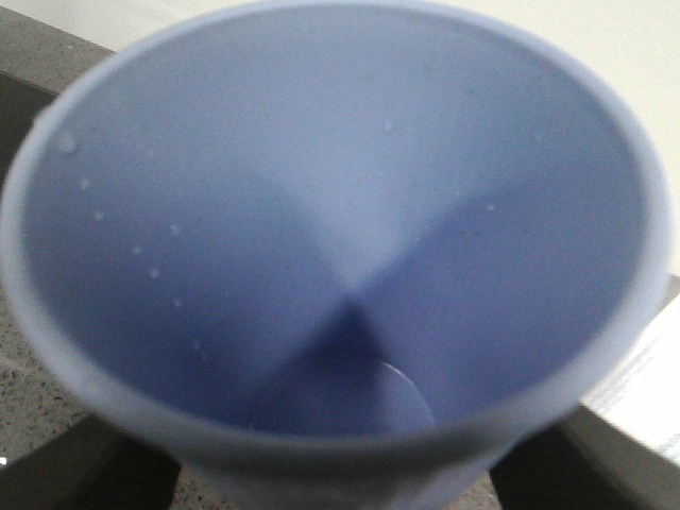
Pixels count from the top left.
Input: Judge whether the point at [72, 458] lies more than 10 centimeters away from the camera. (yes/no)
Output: No
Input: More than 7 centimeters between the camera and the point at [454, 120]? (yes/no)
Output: Yes
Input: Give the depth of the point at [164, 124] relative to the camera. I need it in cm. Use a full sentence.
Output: The range from the camera to the point at [164, 124] is 9.4 centimeters.
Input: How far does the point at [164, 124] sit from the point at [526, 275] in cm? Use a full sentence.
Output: The vector from the point at [526, 275] to the point at [164, 124] has a length of 7.1 centimeters.
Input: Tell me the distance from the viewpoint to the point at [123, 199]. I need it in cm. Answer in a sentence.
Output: The camera's distance to the point at [123, 199] comes out to 9.0 centimeters.
